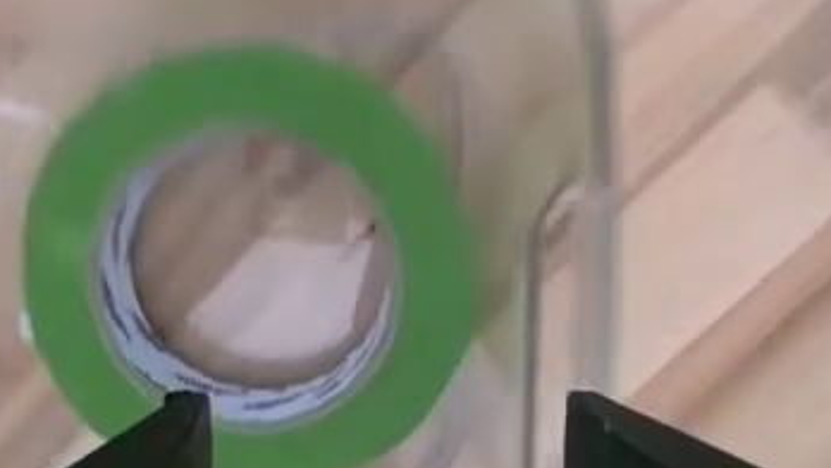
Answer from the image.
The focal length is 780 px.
Question: If I wanted my jaws lined up with the green tape roll at (230, 87), how far would I slide sideways? (in centimeters) A rough figure will do. Leave out the unit. Positive means right.
Answer: -3

Question: Is the green tape roll at (230, 87) higher or lower than the gripper's aim point in the wrist camera, and by what distance? (in centimeters) A rough figure will do. Leave out the unit. Use signs: + is down.
Answer: -4

Question: Let me know the depth of the green tape roll at (230, 87). (in centimeters) A rough figure will do. Leave out the unit.
Answer: 19

